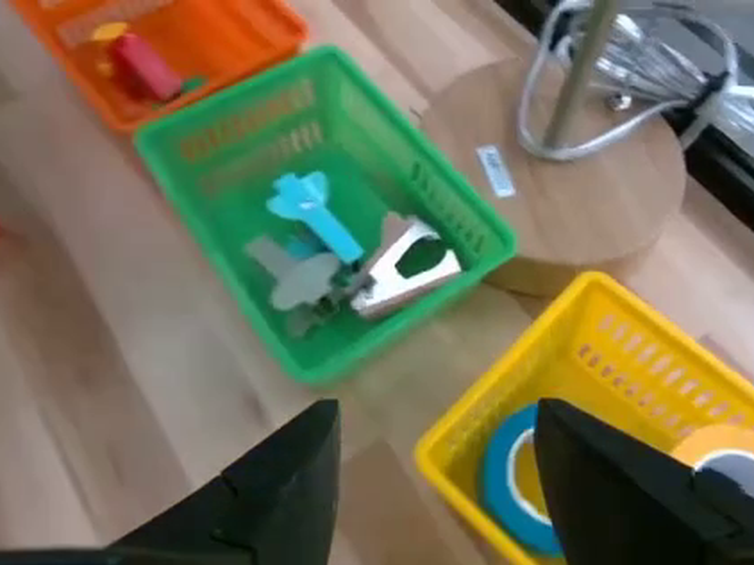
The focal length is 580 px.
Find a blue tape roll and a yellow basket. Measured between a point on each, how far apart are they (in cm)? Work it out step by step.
Blue tape roll: at (526, 524), depth ≈ 23.4 cm
Yellow basket: at (601, 356), depth ≈ 26.6 cm
Difference in the image plane ≈ 7.8 cm
Depth difference = 26.6 - 23.4 = 3.2 cm
Straight-line distance = √(difference in the image plane² + depth difference²) = √(7.8² + 3.2²) = 8.4 cm
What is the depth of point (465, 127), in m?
0.31
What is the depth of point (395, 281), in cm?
28.3
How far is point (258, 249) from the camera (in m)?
0.28
